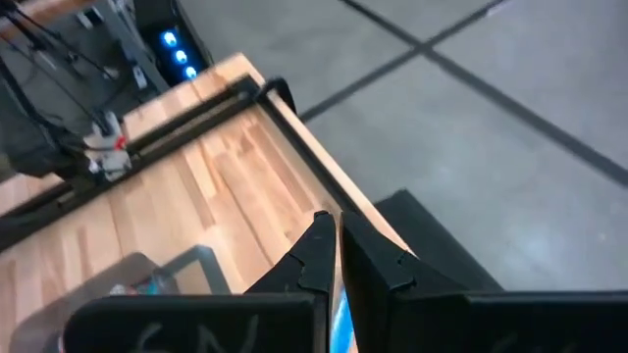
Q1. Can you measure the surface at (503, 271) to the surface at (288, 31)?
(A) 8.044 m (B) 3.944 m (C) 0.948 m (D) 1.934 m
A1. D

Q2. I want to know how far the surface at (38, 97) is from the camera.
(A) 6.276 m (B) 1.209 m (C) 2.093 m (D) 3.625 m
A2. C

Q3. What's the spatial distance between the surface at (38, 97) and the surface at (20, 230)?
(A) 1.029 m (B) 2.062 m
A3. B

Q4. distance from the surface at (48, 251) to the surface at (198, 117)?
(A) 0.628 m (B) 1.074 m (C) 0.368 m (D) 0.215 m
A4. C

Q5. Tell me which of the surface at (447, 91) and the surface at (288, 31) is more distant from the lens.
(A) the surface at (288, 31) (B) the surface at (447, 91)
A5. A

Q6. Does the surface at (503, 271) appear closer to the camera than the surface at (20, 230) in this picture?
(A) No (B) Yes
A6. A

